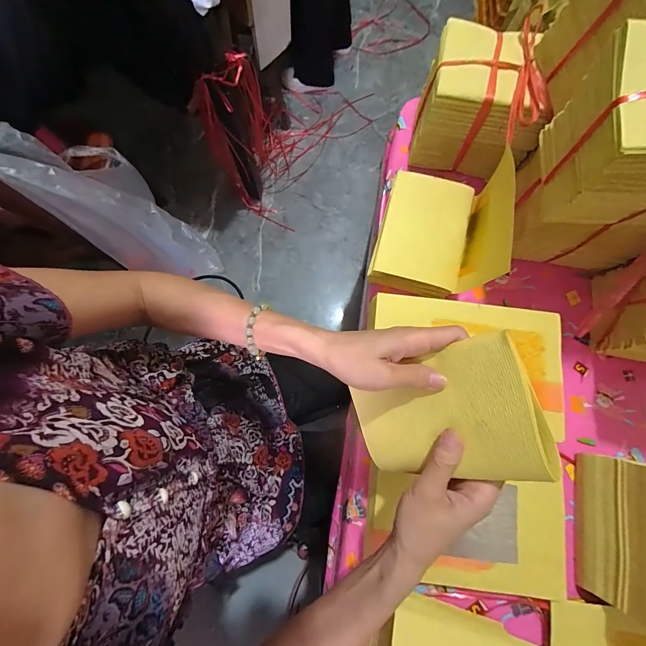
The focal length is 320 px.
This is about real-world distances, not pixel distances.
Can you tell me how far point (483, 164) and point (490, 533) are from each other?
51.3cm

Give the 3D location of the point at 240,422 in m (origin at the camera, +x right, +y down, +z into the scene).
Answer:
(-0.133, 0.160, 0.522)

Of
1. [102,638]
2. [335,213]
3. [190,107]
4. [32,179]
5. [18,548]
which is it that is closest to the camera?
[18,548]

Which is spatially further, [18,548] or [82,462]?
[82,462]

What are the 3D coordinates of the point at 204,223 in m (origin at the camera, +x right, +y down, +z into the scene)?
(-0.468, -0.392, 1.277)

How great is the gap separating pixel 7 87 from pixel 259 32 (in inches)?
28.68

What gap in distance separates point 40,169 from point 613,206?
848 mm

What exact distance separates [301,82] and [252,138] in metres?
0.386

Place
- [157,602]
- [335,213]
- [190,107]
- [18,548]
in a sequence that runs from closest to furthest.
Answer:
[18,548]
[157,602]
[190,107]
[335,213]

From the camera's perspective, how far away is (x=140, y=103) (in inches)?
43.57

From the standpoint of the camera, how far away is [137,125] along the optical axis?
1153 mm

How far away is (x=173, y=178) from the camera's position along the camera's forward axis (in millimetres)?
1333

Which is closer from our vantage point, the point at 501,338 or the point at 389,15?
the point at 501,338

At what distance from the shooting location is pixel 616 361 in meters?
0.478

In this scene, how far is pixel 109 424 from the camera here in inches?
9.63

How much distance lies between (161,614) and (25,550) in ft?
0.419

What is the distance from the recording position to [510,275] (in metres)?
0.502

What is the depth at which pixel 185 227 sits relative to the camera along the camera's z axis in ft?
2.595

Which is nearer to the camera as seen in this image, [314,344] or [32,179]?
[314,344]

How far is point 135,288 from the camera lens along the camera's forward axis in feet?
1.077

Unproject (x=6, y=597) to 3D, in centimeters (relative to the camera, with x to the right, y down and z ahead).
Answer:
(-14.2, 12.3, 14.5)

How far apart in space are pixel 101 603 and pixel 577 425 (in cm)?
56.0

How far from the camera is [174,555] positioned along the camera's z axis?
0.263 m
